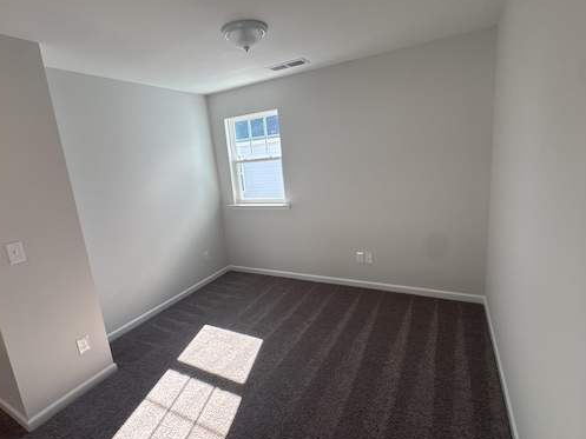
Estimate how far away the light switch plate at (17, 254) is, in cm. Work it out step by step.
Edge pixels: (12, 241), (18, 263)
True size ~ 13.6 cm
Size in the image = sqrt((18 - 12)**2 + (263 - 241)**2) = 23 px
Focal length ~ 300 px
Depth = focal length * true size / size in the image = 300 * 13.6 / 23 = 177.4 cm
